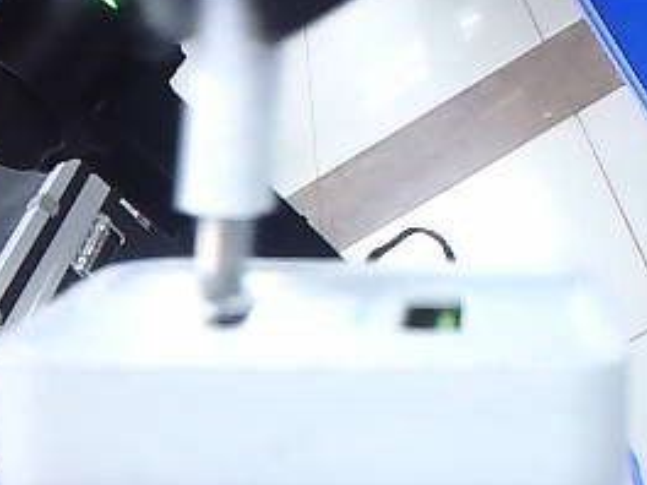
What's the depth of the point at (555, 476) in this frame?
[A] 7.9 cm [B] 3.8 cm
[A]
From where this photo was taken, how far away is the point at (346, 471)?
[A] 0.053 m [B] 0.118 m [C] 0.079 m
[C]
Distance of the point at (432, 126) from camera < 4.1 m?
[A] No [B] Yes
[B]
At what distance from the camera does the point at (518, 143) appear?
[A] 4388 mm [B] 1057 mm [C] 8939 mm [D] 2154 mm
[D]
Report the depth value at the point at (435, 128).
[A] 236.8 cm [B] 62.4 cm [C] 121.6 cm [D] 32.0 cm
[A]
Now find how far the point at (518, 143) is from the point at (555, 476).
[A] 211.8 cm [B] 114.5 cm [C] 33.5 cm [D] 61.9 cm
[A]
